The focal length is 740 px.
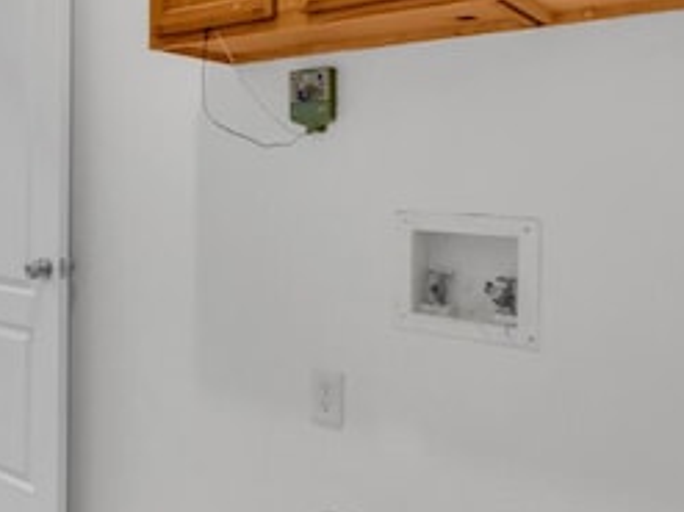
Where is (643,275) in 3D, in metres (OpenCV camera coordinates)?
(0.52, 0.02, 1.47)

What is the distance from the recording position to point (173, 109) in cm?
199

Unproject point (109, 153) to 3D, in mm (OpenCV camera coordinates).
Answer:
(-712, -311, 2128)

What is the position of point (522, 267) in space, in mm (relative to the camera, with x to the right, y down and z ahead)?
(336, 13, 1569)

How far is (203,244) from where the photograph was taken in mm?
1979

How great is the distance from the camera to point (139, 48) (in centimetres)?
203

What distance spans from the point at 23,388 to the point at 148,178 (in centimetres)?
80

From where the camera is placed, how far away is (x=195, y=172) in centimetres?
197

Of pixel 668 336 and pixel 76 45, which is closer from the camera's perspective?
pixel 668 336

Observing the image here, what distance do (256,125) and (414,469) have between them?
88cm

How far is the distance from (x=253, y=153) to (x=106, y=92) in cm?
58

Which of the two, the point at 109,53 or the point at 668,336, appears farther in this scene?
the point at 109,53

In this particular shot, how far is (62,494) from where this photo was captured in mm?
2199

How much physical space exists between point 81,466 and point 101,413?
20 centimetres

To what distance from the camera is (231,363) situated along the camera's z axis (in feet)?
6.46

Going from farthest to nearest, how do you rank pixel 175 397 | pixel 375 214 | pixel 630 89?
pixel 175 397
pixel 375 214
pixel 630 89

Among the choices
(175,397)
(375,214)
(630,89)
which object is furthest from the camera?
(175,397)

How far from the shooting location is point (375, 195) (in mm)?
1716

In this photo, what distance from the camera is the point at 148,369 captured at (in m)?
2.13

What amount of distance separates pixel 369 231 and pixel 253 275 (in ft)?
1.16

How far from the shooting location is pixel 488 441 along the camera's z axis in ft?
5.39

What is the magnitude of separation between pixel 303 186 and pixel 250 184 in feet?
0.52

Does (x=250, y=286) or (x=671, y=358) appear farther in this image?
(x=250, y=286)
